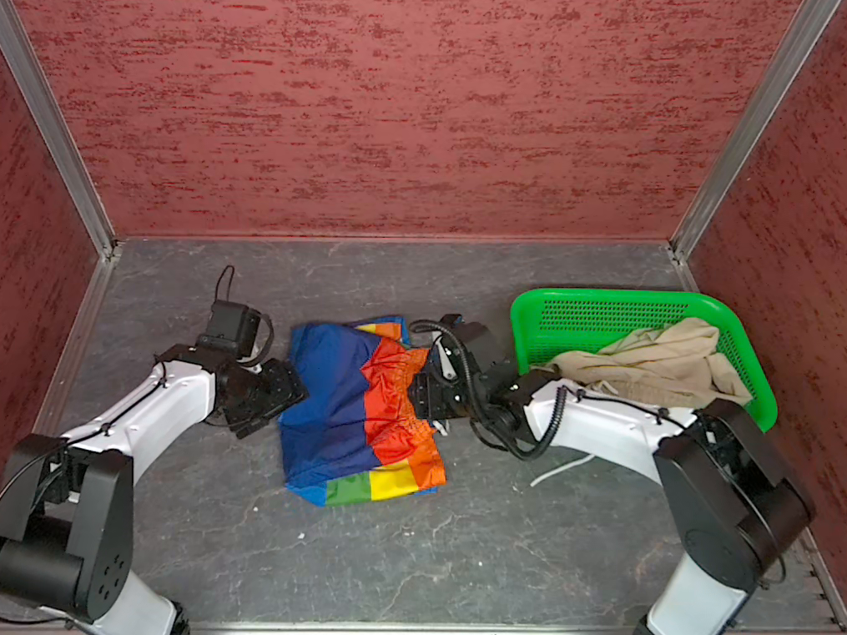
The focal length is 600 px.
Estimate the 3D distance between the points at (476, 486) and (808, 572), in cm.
48.2
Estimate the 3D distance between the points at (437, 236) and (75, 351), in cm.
74.1
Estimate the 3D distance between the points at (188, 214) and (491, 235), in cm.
62.8
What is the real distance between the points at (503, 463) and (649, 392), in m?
0.243
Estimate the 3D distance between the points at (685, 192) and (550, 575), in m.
0.781
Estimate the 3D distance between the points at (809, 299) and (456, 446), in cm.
58.9
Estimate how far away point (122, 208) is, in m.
1.217
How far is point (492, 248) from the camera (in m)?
1.234
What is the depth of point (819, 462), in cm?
90.9
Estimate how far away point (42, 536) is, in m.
0.463
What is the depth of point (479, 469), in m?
0.931
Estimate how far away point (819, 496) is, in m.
0.903
